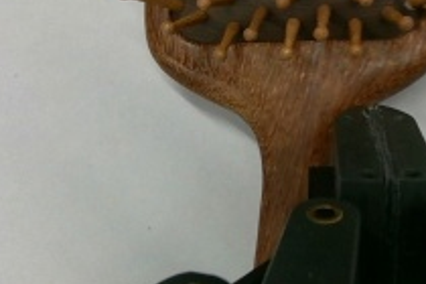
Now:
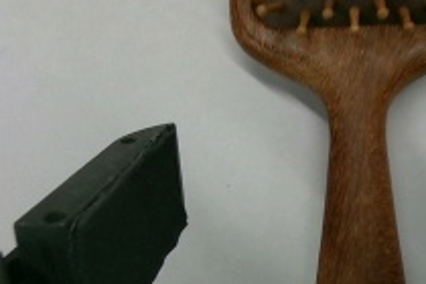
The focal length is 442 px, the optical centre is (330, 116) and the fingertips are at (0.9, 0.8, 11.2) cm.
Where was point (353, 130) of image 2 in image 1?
[288, 175]
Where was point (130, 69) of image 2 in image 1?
[37, 84]
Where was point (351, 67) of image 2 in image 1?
[289, 95]
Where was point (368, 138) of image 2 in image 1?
[306, 186]
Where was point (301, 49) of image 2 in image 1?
[228, 70]
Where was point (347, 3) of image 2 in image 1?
[285, 13]
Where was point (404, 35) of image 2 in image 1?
[355, 55]
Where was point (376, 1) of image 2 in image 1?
[318, 14]
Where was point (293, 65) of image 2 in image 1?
[218, 91]
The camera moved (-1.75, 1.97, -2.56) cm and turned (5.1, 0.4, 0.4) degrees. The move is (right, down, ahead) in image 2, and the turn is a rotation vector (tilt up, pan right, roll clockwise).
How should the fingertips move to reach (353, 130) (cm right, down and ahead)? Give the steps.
Match in image 1: (288, 175)
Lens distortion: small
Corrected for the turn = (288, 175) rotated by (-5.1, -0.4, -0.4) degrees = (285, 216)
Parallax in y = 216 - 130 = 86 px
Pixels from centre = 216 - 116 = 100 px
Depth = (focal length × move down - pixels from centre × move ahead) / parallax = (442 × 1.97 - 100 × (-2.56)) / 86 = (870.74 - (-256)) / 86 = 1126.74 / 86 = 13.1 cm
Right of the camera = (x - centre x) × depth / focal length = (353 - 330) × 13.1 / 442 = 0.7 cm
Down from the camera = (y - centre y) × depth / focal length = (130 - 116) × 13.1 / 442 = 0.4 cm
From the fingertips = (right, down, depth) - fingertips = (0.7, 0.4, 13.1) - (0.9, 0.8, 11.2) = (-0.2, -0.4, 1.9) cm
Is that point where the fingertips would close? no
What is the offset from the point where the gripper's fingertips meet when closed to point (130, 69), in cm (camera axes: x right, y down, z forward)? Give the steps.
Match in image 1: (37, 84)
Lens distortion: small
Corrected for the turn = (37, 84) rotated by (-5.1, -0.4, -0.4) degrees = (33, 125)
Parallax in x = 33 - 130 = -97 px
Pixels from centre = 33 - 330 = -297 px
Depth = (focal length × move right - pixels from centre × move ahead) / parallax = (442 × (-1.75) - (-297) × (-2.56)) / (-97) = (-773.5 - 760.32) / (-97) = -1533.82 / (-97) = 15.8 cm
Right of the camera = (x - centre x) × depth / focal length = (130 - 330) × 15.8 / 442 = -7.1 cm
Down from the camera = (y - centre y) × depth / focal length = (69 - 116) × 15.8 / 442 = -1.7 cm
From the fingertips = (right, down, depth) - fingertips = (-7.1, -1.7, 15.8) - (0.9, 0.8, 11.2) = (-8.0, -2.5, 4.6) cm
Is that point where the fingertips would close? no
